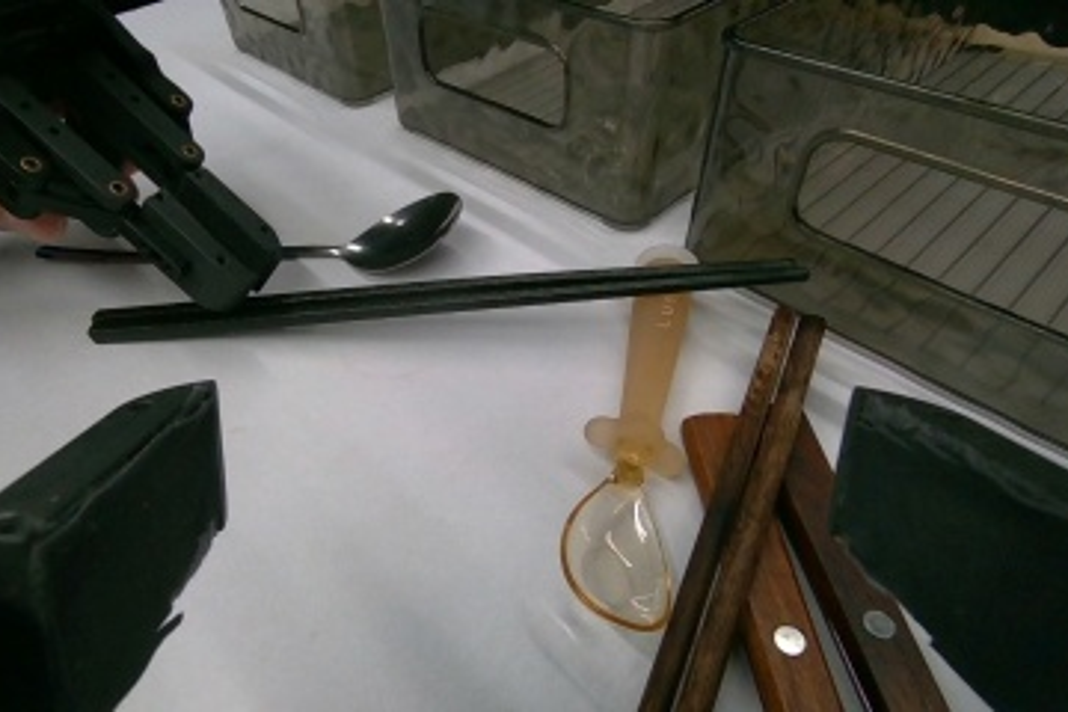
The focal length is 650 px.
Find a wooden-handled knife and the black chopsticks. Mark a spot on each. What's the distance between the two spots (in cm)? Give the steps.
Wooden-handled knife: pixel (784, 624), depth ≈ 13.4 cm
Black chopsticks: pixel (499, 292), depth ≈ 20.6 cm
Gap in the image plane ≈ 9.4 cm
Depth gap = 20.6 - 13.4 = 7.2 cm
Distance = √(gap in the image plane² + depth gap²) = √(9.4² + 7.2²) = 11.8 cm
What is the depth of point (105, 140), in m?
0.226
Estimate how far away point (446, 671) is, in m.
0.142
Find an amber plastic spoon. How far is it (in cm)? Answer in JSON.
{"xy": [639, 458], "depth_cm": 16.8}
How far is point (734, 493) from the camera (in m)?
0.151
